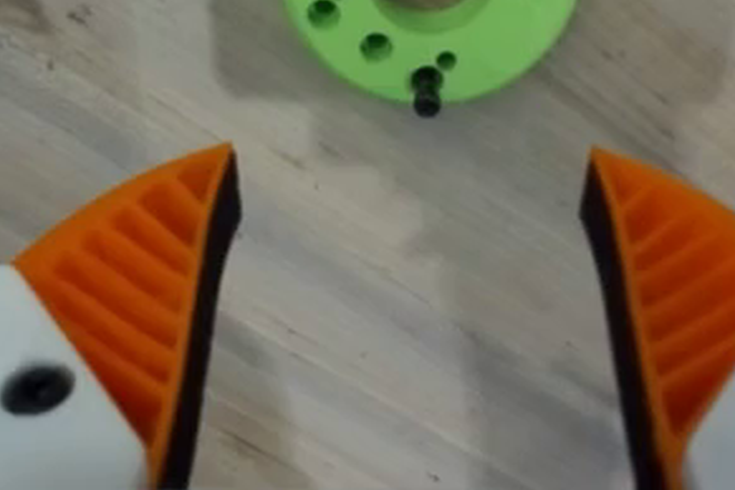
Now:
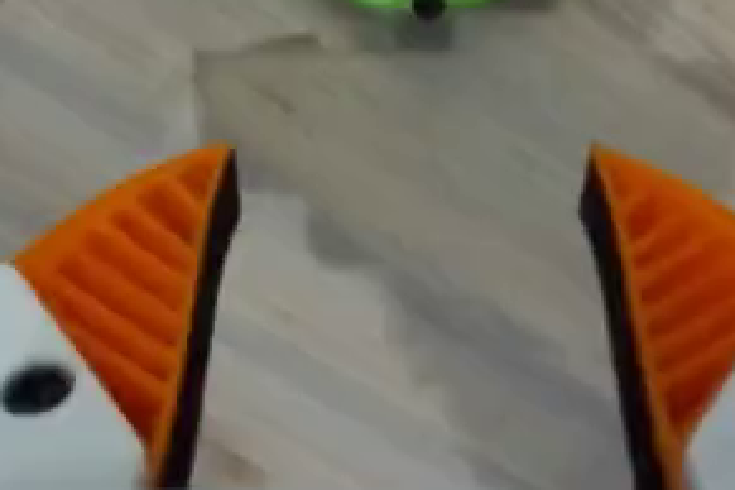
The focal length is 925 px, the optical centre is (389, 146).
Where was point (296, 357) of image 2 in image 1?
[296, 365]
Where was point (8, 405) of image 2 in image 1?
on the gripper
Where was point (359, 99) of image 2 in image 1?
[362, 162]
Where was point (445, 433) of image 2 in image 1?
[421, 428]
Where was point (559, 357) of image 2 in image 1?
[522, 371]
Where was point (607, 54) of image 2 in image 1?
[576, 134]
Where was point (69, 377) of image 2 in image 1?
on the gripper
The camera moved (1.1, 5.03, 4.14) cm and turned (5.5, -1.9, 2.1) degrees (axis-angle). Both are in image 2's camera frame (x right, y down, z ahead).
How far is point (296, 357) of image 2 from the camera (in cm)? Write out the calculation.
Match in image 1: (296, 365)
Lens distortion: small
Without the rotation = (296, 365) rotated by (-5.5, 1.9, -2.1) degrees = (335, 463)
Shift in y = 463 − 357 = 106 px
Pixels from centre = 463 − 146 = 317 px
Depth = (focal length × move down − pixels from centre × move ahead) / shift = (925 × 5.03 − 317 × 4.14) / 106 = (4652.75 − 1312.38) / 106 = 3340.37 / 106 = 31.5 cm
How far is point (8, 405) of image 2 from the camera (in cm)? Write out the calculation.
Match in image 1: it moves with the camera, so can't triangulate
Depth ≈ 11.7 cm
